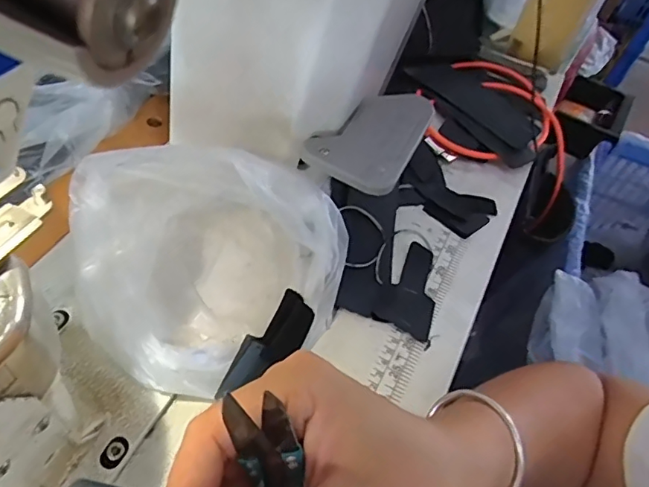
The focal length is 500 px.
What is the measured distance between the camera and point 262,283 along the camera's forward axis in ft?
1.270

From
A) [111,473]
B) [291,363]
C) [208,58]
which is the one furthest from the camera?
[208,58]

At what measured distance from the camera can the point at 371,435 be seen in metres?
0.171

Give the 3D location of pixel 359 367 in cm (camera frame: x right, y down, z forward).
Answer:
(2.4, 8.8, 36.3)

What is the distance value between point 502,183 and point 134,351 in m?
0.358

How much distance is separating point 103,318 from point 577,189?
0.702 metres

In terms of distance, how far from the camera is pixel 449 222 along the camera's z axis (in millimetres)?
449

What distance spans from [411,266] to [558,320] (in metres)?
0.281

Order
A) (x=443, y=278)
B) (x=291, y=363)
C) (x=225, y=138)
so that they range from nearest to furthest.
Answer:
(x=291, y=363) < (x=225, y=138) < (x=443, y=278)

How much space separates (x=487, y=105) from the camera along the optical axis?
52.7cm

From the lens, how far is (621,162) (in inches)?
33.93

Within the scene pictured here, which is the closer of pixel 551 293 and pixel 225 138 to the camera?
pixel 225 138

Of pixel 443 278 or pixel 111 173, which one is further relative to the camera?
pixel 443 278

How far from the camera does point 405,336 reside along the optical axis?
1.247 ft

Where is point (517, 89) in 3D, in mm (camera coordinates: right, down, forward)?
(202, -162, 548)

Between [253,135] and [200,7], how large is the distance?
0.093 m

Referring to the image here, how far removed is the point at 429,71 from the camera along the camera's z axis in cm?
54.8

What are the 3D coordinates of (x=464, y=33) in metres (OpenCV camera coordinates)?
(0.163, -0.244, 0.602)

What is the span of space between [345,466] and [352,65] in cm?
23.5

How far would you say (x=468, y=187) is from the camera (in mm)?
482

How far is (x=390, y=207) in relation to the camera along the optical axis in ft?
1.456

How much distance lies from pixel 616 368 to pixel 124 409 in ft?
1.759

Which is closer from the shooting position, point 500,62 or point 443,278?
point 443,278
